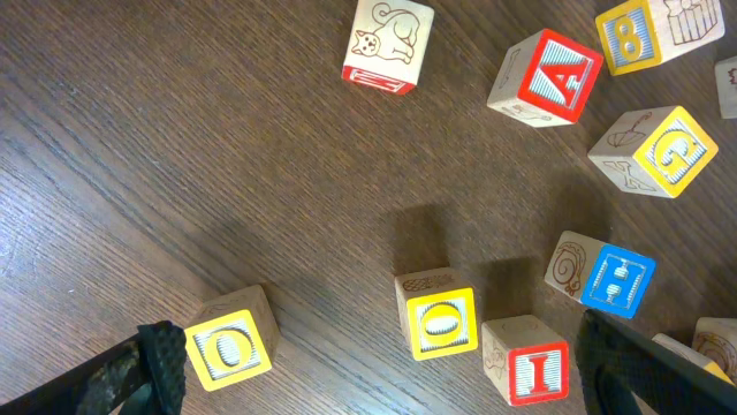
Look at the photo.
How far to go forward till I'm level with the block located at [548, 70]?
9.7 cm
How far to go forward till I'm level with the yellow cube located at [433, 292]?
6.3 cm
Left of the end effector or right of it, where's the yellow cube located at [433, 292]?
right
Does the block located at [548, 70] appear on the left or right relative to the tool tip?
right
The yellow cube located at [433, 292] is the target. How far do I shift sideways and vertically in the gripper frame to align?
right 3.0 cm, down 3.5 cm
